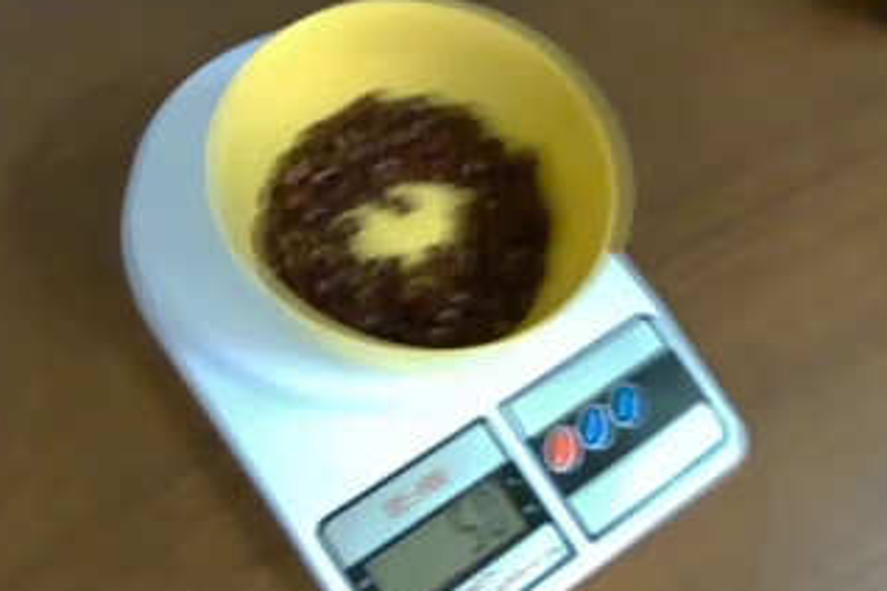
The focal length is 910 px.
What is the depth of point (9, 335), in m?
0.314
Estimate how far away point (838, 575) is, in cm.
32.7
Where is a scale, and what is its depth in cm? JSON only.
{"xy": [464, 480], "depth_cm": 29.8}
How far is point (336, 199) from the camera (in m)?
0.298
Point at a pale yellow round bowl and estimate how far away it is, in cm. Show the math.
Position in the image: (403, 45)
Endpoints: (281, 309), (547, 43)
Span in the image = √((547 - 281)² + (309 - 43)²) = 376 px
Physical span ≈ 11.7 cm
Depth = focal length × physical span / span in the image = 910 × 11.7 / 376 = 28.3 cm
